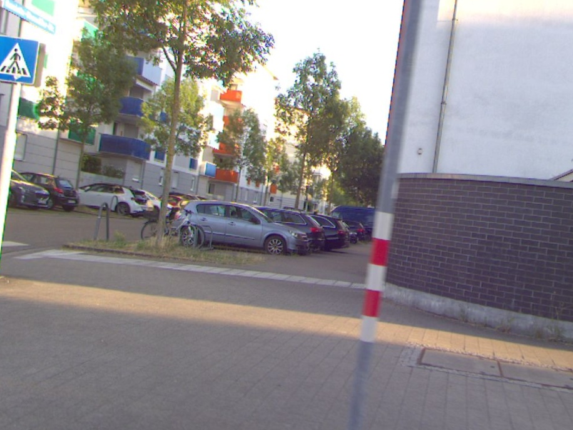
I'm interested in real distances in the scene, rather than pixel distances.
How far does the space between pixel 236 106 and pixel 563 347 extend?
214 ft

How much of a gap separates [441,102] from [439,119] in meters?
0.38

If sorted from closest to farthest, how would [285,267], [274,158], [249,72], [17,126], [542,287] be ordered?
[542,287], [285,267], [249,72], [17,126], [274,158]

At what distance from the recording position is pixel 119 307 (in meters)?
7.98

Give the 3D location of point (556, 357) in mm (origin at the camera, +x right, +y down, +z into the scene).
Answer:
(3082, 1566, 6660)

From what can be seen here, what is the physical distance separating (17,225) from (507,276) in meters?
16.7

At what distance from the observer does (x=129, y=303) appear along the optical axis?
828 cm

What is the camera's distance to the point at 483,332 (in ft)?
25.7

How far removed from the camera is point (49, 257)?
43.5 ft

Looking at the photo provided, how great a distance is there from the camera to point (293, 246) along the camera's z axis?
728 inches

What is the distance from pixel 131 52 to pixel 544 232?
10.1m

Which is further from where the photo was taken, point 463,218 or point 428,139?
point 428,139

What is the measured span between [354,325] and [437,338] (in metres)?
1.04

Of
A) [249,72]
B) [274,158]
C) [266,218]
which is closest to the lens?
[249,72]

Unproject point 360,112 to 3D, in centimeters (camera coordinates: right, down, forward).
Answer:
(475, -623, 3881)

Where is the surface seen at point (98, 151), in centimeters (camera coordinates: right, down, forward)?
(-1327, -437, 4745)

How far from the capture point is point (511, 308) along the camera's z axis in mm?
7796

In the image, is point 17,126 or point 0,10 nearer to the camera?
point 0,10

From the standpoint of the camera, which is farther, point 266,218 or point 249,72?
point 266,218

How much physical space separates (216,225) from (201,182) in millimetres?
44102

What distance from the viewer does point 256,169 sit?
65.7m

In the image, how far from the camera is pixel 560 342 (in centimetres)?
739

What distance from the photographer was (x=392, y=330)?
7.42 m
